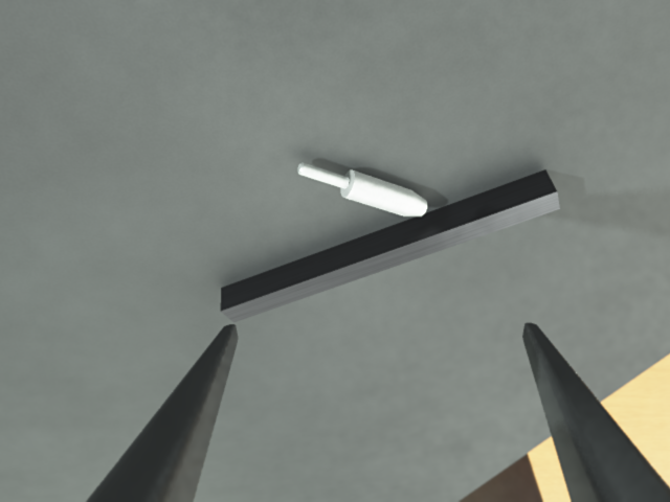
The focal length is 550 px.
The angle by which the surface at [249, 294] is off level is 89°.
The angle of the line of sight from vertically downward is 51°.
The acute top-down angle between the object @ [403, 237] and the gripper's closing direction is 20°.
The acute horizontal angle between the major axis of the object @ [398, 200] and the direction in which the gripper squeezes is 32°.
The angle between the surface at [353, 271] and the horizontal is 0°.
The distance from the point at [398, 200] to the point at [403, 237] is 2 centimetres.
